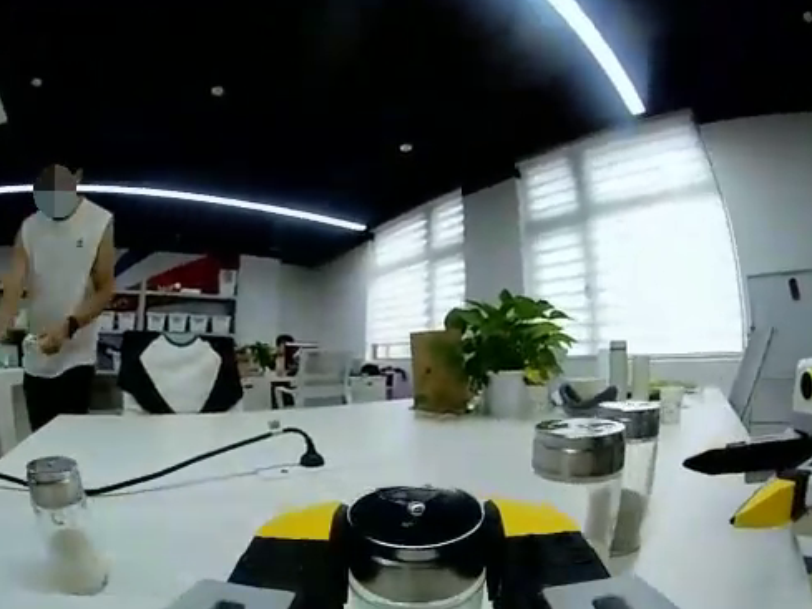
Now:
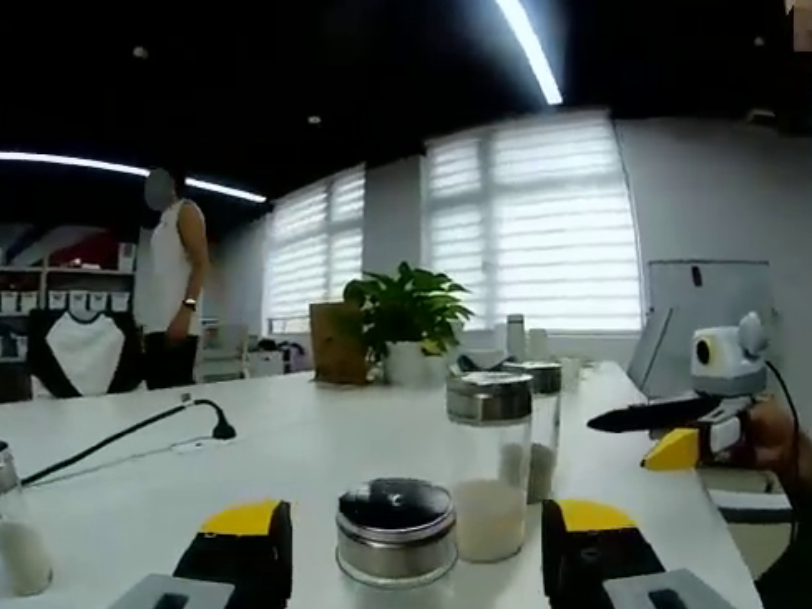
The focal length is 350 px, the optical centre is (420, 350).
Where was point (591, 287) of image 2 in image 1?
[693, 308]
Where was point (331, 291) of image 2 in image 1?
[434, 317]
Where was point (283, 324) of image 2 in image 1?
[386, 349]
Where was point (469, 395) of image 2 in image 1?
[556, 449]
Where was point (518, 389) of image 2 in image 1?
[610, 443]
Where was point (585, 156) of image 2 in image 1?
[675, 168]
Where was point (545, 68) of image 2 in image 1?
[624, 79]
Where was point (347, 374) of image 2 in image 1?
[447, 403]
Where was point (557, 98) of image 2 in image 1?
[640, 108]
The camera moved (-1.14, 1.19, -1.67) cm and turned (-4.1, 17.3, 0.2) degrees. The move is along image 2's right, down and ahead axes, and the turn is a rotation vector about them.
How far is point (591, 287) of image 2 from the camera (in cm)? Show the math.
Same point in image 1: (693, 308)
Lens distortion: too large to triangulate
Depth ≈ 213.0 cm
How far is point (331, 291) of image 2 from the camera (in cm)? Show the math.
Same point in image 1: (434, 317)
Lens distortion: small
With the camera's turn undone = (434, 317) rotated by (4.1, -17.3, -0.2) degrees = (326, 290)
Parallax in x = 326 − 331 = -5 px, too small to triangulate
Depth ≈ 338.0 cm
